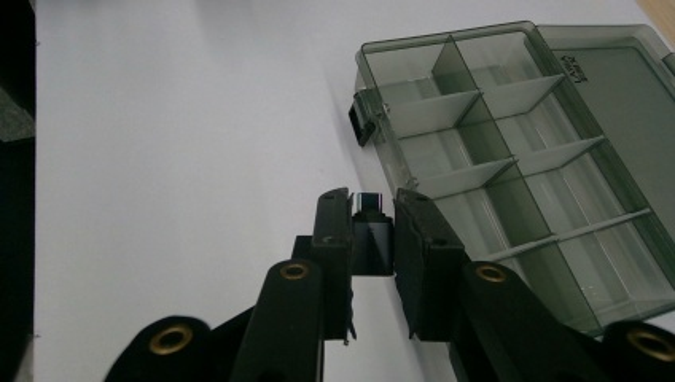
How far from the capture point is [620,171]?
20.3 cm

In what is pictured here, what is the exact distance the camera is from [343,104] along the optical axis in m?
0.251

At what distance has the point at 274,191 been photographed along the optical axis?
0.222 metres

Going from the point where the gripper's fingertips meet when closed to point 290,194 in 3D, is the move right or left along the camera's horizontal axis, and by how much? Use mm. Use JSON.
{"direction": "left", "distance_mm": 38}

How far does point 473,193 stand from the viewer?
0.230 m

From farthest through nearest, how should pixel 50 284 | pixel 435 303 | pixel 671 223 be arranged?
pixel 671 223
pixel 50 284
pixel 435 303

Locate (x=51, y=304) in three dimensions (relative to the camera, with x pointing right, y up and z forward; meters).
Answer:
(-0.156, -0.062, 0.188)

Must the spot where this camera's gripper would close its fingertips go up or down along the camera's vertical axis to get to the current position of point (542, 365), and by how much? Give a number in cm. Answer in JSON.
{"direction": "down", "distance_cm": 1.6}

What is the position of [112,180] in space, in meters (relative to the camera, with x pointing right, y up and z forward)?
(-0.141, 0.006, 0.216)

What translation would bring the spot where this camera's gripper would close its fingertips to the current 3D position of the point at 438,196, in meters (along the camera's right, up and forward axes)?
(0.056, 0.003, 0.108)

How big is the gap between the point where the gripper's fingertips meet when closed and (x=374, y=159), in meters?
0.128

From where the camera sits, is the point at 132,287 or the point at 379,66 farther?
the point at 379,66

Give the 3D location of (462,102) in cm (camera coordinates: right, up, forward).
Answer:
(7.9, 5.6, 21.8)

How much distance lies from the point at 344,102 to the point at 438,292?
0.201 metres

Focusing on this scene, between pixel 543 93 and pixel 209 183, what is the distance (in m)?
0.233

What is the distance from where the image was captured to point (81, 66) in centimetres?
24.5

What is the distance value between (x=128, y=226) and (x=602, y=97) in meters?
0.350

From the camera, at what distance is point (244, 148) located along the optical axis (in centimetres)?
23.1

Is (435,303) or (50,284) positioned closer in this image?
(435,303)

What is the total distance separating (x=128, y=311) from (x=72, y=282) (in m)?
0.037

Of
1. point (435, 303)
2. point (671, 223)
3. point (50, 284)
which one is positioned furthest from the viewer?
point (671, 223)

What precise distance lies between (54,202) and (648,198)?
38.8 cm

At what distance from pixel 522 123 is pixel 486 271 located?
229 millimetres

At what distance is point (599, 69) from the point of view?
0.275 meters

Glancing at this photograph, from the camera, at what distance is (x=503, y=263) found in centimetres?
21.6

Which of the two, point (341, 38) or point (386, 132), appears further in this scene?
point (341, 38)

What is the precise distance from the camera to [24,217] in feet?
0.826
